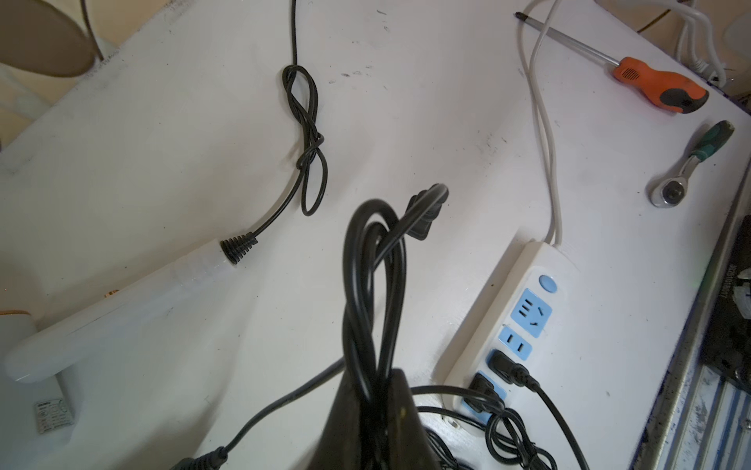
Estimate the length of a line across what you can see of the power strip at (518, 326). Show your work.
Actual size ~ 15.5 cm
Edges: (480, 392), (562, 254)
Size in pixels = sqrt((562 - 480)**2 + (392 - 254)**2) = 161 px
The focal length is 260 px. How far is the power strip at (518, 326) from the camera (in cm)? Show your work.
Depth = focal length * actual size / size in pixels = 260 * 15.5 / 161 = 25.0 cm
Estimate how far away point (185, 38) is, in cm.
30.4
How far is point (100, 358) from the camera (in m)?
0.241
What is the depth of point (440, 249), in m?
0.290
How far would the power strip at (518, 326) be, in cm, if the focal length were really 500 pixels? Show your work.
Depth = focal length * actual size / size in pixels = 500 * 15.5 / 161 = 48.1 cm
